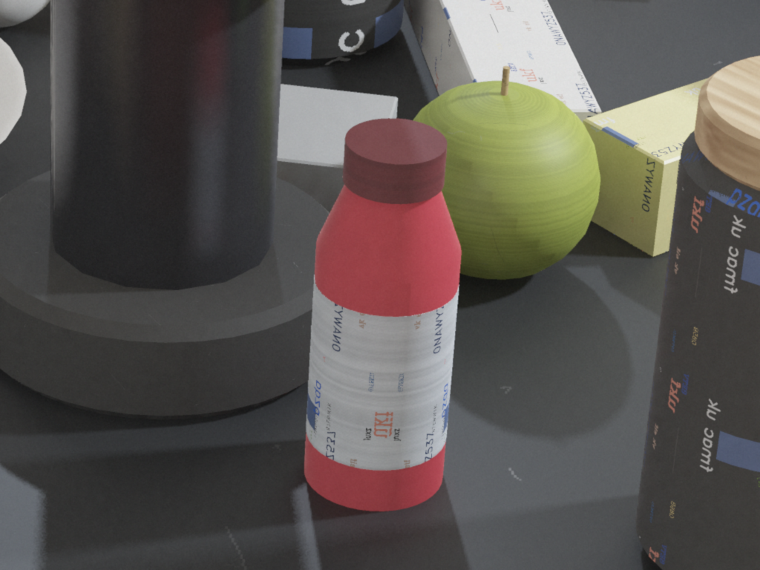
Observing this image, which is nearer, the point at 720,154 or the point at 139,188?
the point at 720,154

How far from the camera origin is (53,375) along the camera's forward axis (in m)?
0.912

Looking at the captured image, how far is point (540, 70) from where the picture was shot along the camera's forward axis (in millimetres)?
1075

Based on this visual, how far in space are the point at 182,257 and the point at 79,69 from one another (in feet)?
0.227

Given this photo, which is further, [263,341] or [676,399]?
[263,341]

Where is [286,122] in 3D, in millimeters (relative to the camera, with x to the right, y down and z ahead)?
(-34, -60, 1053)

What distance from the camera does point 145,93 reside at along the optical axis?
0.884 meters

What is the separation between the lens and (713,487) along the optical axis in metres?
0.822

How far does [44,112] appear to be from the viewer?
110.2 centimetres

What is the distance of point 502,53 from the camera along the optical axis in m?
1.086

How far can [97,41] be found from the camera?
2.891ft

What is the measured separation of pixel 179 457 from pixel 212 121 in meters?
0.105

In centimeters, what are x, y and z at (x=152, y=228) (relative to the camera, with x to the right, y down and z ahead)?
(-7.2, -1.8, 90.7)

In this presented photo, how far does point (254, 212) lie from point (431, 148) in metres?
0.104

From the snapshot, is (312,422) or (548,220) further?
(548,220)

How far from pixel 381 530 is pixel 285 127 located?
0.743 ft

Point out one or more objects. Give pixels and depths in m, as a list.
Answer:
- bottle [383,323]: 0.844 m

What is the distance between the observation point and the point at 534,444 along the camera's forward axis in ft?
3.005
